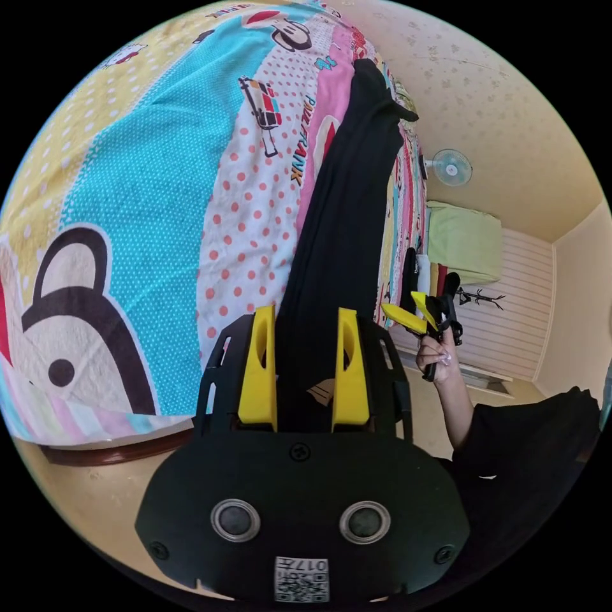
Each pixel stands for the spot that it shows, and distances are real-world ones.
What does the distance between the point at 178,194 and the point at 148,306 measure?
88 mm

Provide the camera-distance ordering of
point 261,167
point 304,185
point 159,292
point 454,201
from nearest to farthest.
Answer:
1. point 159,292
2. point 261,167
3. point 304,185
4. point 454,201

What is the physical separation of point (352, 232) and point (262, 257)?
20.0cm

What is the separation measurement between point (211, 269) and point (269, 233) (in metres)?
0.079

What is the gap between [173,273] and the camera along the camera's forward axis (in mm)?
113

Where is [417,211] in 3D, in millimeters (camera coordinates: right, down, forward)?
(789, -735, 1037)

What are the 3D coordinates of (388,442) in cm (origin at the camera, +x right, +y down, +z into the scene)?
(2.7, 4.3, 4.8)

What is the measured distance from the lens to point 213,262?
13.9 cm

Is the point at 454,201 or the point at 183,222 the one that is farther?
the point at 454,201

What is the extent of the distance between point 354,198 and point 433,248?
2.504 meters

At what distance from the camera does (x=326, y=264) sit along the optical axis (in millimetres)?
263

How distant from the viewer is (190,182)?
0.102 meters

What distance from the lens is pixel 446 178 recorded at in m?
1.062

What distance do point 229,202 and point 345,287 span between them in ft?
0.774

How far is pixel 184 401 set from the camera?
4.91 inches

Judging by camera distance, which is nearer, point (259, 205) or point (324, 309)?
point (259, 205)

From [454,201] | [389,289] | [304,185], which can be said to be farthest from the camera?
[454,201]

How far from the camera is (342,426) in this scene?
6.1 cm

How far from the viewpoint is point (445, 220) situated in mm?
1865

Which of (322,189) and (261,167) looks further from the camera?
(322,189)

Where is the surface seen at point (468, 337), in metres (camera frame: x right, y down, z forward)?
(2.557, 0.392, 2.191)

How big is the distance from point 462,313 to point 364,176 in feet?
9.809

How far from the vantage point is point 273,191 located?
0.568 ft
